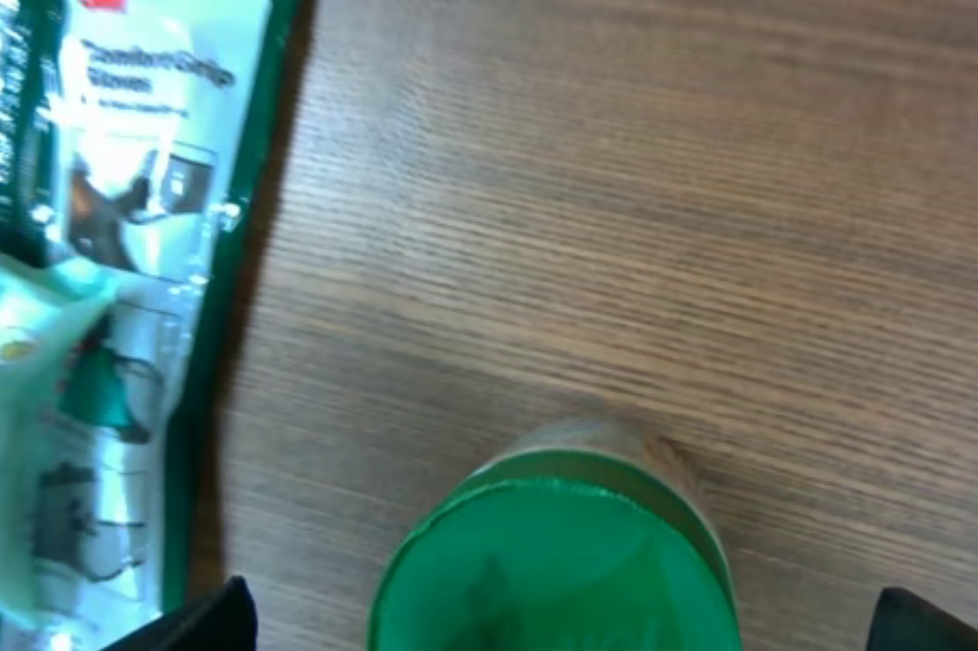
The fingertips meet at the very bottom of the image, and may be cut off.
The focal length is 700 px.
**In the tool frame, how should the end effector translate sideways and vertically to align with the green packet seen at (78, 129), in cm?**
Left by 14.3 cm, up by 5.0 cm

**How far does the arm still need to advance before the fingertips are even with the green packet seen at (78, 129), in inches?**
Approx. 5.5 in

